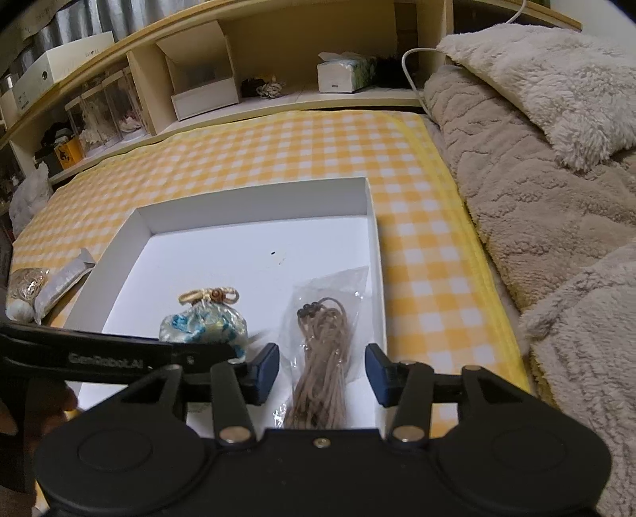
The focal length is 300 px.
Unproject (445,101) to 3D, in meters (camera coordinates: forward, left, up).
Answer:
(0.393, -0.197, 0.286)

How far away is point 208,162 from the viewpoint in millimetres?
477

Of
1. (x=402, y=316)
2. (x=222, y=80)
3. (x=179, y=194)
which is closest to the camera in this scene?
(x=402, y=316)

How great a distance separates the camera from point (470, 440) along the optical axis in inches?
1.97

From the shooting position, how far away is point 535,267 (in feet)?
0.658

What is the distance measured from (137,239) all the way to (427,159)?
436 millimetres

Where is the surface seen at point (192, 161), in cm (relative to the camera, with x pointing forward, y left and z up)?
(49.4, 25.2, 21.9)

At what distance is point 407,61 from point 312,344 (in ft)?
2.643

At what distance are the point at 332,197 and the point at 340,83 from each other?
16.53 inches

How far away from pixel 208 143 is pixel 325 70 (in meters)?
0.307

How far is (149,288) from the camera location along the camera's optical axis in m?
0.304

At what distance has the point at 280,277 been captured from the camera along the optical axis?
28.9 centimetres

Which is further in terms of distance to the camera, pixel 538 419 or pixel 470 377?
pixel 470 377

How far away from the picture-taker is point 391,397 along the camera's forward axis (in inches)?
3.77

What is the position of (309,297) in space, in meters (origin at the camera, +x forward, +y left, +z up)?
(0.261, 0.013, -0.019)

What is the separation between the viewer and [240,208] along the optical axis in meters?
0.339

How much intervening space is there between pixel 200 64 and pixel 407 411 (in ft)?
3.013

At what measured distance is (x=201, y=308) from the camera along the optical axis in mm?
187

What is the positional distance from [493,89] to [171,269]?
0.533m

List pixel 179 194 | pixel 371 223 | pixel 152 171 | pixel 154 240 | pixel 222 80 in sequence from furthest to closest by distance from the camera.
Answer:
pixel 222 80, pixel 152 171, pixel 179 194, pixel 154 240, pixel 371 223

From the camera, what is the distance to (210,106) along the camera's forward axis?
2.052ft

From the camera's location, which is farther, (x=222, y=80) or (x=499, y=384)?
(x=222, y=80)

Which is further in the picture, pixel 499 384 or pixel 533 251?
pixel 533 251
